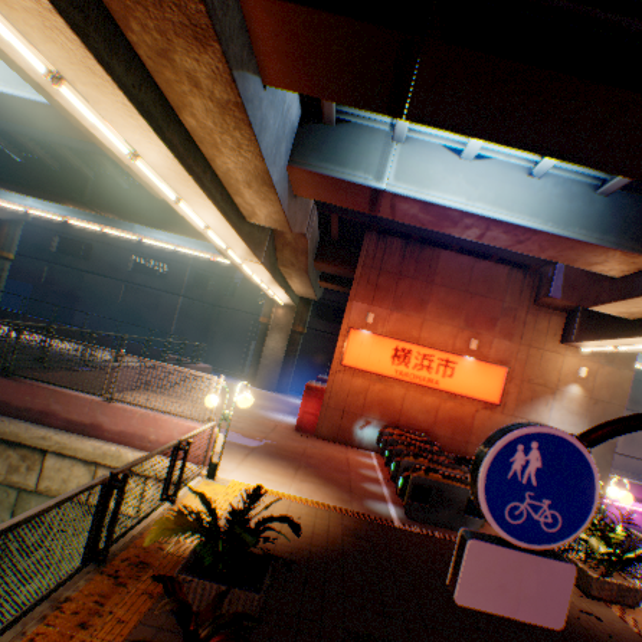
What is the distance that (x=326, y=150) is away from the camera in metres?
11.8

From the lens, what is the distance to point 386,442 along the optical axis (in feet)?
53.8

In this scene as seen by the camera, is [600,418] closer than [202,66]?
No

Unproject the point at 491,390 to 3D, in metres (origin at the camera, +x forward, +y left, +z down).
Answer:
(18.34, -7.01, 2.88)

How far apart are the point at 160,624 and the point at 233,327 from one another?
131 feet

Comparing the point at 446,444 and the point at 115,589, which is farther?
the point at 446,444

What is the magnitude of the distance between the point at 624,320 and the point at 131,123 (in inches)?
584

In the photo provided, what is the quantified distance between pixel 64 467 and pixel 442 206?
433 inches

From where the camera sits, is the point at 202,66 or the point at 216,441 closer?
the point at 202,66

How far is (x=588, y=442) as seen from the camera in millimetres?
2028

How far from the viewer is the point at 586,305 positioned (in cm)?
1422

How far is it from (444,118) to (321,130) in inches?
183

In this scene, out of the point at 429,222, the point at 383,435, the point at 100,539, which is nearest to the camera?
the point at 100,539

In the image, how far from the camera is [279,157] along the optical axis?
10.8 m

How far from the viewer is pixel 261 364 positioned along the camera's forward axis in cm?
3238

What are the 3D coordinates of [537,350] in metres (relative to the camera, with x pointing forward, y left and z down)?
(18.59, -9.02, 1.24)

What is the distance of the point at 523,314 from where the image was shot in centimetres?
1875

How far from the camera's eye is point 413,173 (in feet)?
38.2

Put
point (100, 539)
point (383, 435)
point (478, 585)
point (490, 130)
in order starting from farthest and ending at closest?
1. point (383, 435)
2. point (490, 130)
3. point (100, 539)
4. point (478, 585)

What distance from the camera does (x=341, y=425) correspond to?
1869 cm

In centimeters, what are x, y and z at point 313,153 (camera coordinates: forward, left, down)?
(1179, 17, -415)

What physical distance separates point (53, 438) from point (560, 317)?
1814 centimetres

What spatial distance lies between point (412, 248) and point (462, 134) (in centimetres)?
1110
